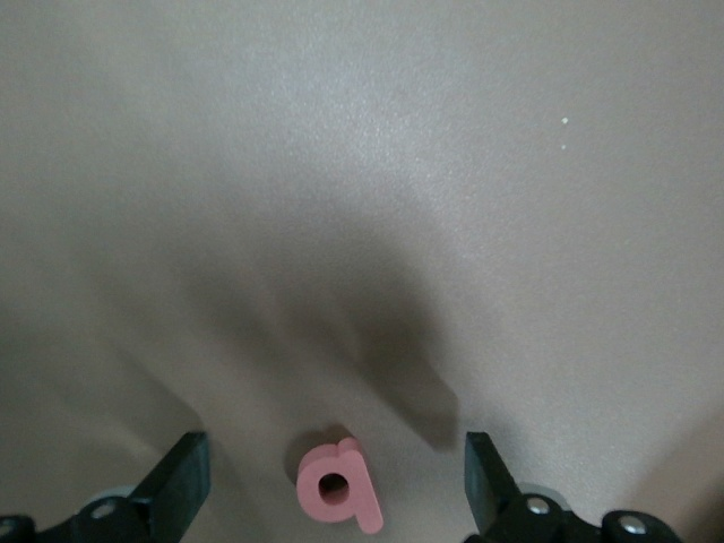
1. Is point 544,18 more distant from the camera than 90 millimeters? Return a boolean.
True
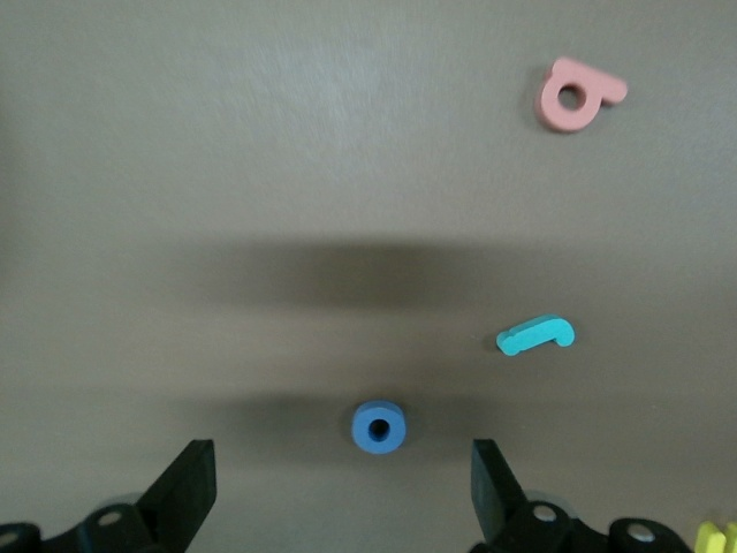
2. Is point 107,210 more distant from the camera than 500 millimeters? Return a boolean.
False
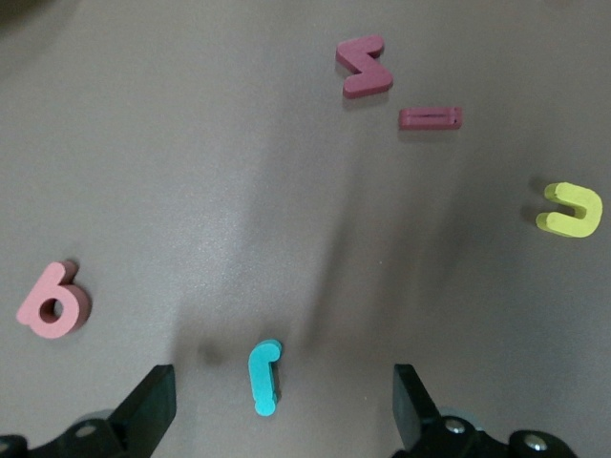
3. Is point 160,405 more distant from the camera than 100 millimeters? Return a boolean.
True
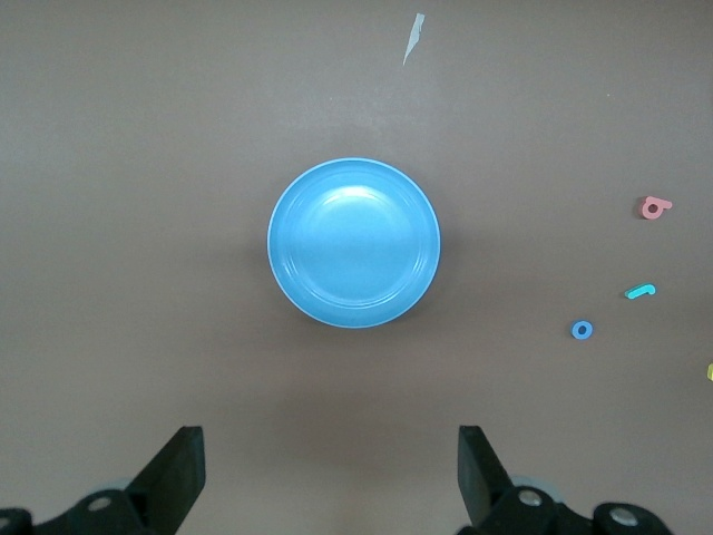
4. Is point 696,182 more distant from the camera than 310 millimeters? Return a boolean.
True
